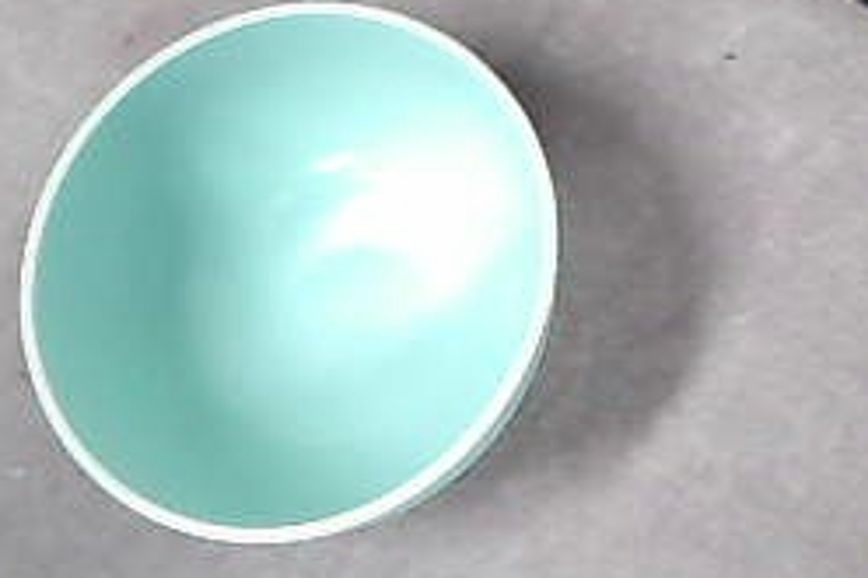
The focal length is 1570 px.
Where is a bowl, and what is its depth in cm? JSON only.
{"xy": [288, 271], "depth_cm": 38.9}
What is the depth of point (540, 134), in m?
0.388
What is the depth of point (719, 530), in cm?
34.6
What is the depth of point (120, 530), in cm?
38.4
